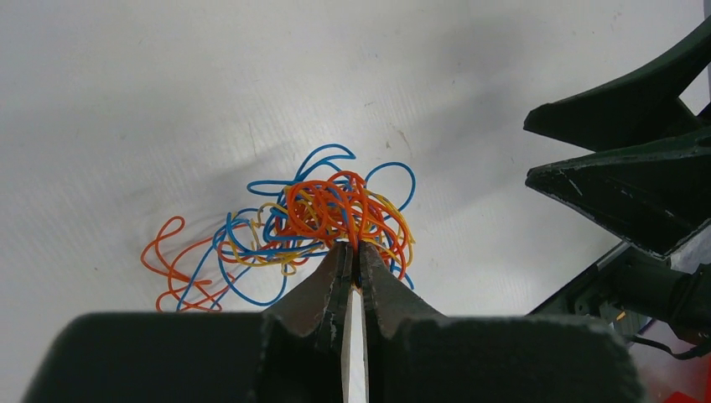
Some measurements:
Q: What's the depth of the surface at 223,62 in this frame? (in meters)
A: 0.247
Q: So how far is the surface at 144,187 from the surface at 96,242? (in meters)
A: 0.043
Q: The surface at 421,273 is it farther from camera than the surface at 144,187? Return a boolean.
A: True
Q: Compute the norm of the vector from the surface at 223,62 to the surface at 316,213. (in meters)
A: 0.144
